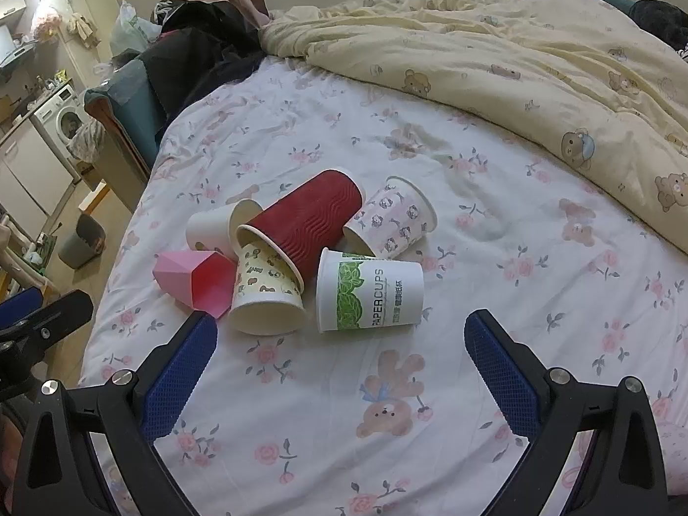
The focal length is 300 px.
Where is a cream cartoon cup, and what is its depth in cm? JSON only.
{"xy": [266, 293], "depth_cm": 23.4}
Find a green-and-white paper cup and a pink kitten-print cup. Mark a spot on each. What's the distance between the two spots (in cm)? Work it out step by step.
Green-and-white paper cup: pixel (372, 291), depth: about 22.5 cm
Pink kitten-print cup: pixel (396, 219), depth: about 27.0 cm
Difference in the image plane: about 6.1 cm
Depth difference = 27.0 - 22.5 = 4.5 cm
Total distance = sqrt(difference in the image plane^2 + depth difference^2) = sqrt(6.1^2 + 4.5^2) = 7.6 cm
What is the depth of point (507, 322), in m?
0.23
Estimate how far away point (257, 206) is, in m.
0.34
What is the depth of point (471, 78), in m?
0.39
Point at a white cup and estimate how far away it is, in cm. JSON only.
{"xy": [209, 230], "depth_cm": 30.5}
